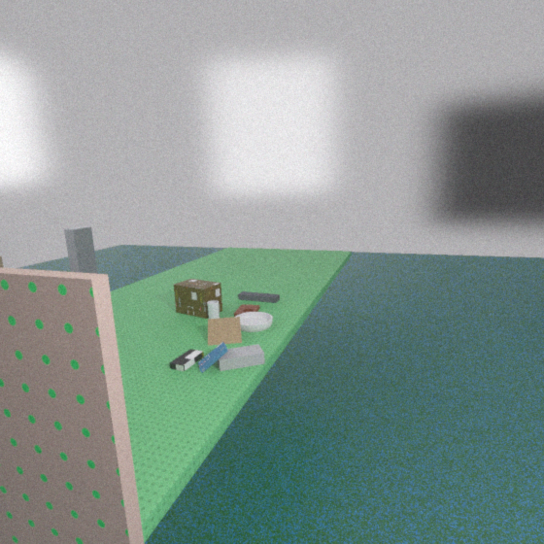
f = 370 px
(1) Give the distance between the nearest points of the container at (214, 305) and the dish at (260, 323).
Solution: about 6 centimetres
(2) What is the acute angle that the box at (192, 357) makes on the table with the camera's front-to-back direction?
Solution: about 24 degrees
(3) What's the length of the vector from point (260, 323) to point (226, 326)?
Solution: about 9 centimetres
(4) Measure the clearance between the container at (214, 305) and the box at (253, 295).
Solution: about 18 centimetres
